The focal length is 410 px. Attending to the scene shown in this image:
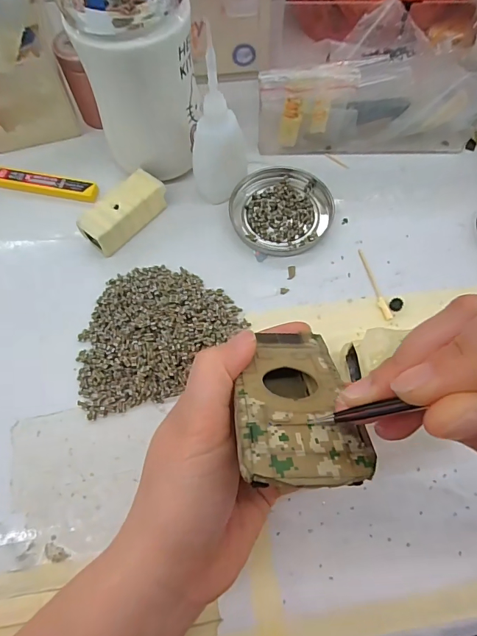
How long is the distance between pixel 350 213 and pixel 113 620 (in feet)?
0.965

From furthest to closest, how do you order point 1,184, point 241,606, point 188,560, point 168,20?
point 1,184, point 168,20, point 241,606, point 188,560

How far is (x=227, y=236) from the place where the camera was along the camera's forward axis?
31.7 cm

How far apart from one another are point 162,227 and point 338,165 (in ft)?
0.515

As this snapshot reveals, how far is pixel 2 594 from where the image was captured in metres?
0.229

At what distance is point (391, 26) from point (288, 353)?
0.294 metres

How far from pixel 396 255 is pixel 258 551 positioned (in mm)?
223

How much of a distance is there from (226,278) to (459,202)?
20.0 centimetres

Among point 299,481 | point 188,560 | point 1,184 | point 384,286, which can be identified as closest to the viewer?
point 299,481

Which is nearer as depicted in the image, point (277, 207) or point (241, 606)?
point (241, 606)

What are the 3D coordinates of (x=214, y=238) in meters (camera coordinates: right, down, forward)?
(-0.018, -0.061, 0.317)

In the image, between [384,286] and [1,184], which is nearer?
[384,286]

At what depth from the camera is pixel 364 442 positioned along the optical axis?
15.5 cm

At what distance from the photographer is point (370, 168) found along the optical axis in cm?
34.8

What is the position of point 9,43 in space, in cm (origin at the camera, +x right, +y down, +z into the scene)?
(-17.3, -20.7, 31.0)

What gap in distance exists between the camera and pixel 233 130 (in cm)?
29.1

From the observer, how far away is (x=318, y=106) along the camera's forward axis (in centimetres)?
31.2

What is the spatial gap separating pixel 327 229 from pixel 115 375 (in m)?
0.190

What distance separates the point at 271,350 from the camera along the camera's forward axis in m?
0.210

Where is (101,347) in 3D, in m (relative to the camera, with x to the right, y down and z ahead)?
(-0.092, 0.020, 0.277)

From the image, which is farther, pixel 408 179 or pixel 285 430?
pixel 408 179

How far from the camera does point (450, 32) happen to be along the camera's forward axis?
14.94 inches

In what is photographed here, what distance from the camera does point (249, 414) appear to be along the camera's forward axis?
0.541ft
